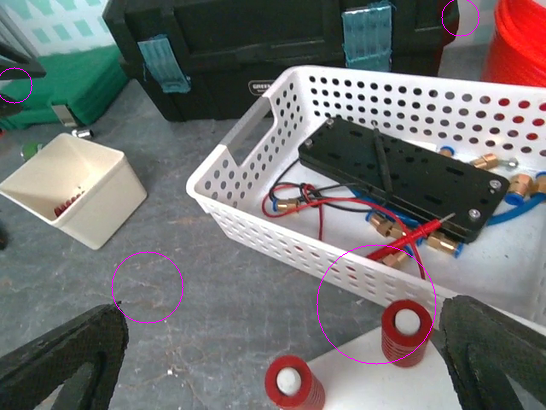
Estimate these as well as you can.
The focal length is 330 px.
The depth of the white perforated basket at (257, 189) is 37.9 cm.
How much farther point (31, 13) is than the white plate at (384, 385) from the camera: 42.9 cm.
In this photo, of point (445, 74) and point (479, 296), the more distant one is point (445, 74).
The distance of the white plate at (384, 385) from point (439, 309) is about 6.8 cm.
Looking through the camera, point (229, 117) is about 48.3 cm away.
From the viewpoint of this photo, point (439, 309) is 21.1 cm away.
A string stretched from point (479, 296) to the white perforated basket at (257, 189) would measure 23.5 cm.
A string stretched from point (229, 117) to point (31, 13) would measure 52.3 cm.
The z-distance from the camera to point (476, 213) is 27.3 cm.
